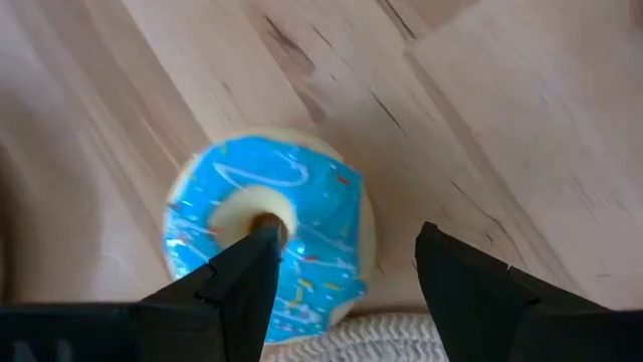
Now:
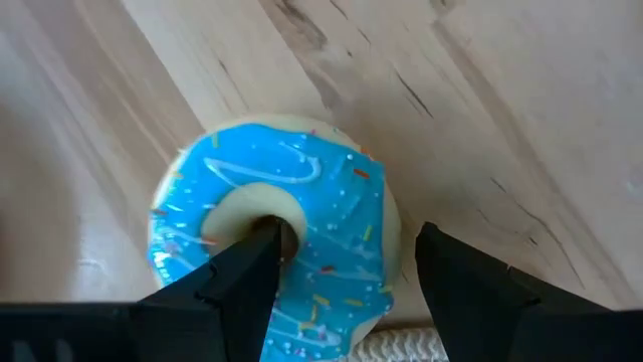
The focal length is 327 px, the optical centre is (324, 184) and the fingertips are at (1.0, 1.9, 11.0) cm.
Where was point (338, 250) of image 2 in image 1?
[321, 243]
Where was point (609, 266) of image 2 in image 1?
[554, 260]
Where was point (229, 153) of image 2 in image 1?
[234, 159]
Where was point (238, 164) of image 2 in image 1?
[242, 169]
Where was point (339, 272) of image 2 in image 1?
[320, 261]
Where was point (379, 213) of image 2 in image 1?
[356, 214]
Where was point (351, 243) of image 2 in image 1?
[332, 238]
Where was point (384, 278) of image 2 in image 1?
[358, 268]
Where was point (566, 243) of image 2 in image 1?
[517, 241]
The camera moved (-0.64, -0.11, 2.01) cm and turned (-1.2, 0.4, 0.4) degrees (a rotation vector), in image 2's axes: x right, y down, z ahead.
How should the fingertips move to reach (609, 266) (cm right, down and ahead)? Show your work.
In image 1: (554, 260)
Lens distortion: small
Without the rotation = (554, 260) rotated by (1.2, -0.4, -0.4) degrees = (550, 251)
Parallax in x = 550 - 609 = -59 px
Pixels from centre = 550 - 324 = 226 px
Depth = (focal length · move right - pixels from centre · move ahead) / parallax = (327 · (-0.64) - 226 · 2.01) / (-59) = (-209.28 - 454.26) / (-59) = -663.54 / (-59) = 11.2 cm
Right of the camera ≈ 9.9 cm
Down from the camera ≈ 2.9 cm
Offset = (right, down, depth) - fingertips = (9.9, 2.9, 11.2) - (1.0, 1.9, 11.0) = (8.9, 1.0, 0.2) cm
If I closed now, would that point be between the fingertips? no
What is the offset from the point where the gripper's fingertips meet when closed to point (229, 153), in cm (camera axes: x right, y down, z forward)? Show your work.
In image 1: (234, 159)
Lens distortion: small
Without the rotation = (234, 159) rotated by (1.2, -0.4, -0.4) degrees = (231, 153)
Parallax in x = 231 - 229 = 2 px, too small to triangulate
Estimated depth ≈ 9.0 cm
Right of the camera = (x - centre x) · depth / focal length = (229 - 324) · 9.0 / 327 = -2.6 cm
Down from the camera = (y - centre y) · depth / focal length = (153 - 184) · 9.0 / 327 = -0.9 cm
Offset = (right, down, depth) - fingertips = (-2.6, -0.9, 9.0) - (1.0, 1.9, 11.0) = (-3.6, -2.8, -2.0) cm
If I closed now, would that point be between the fingertips? no
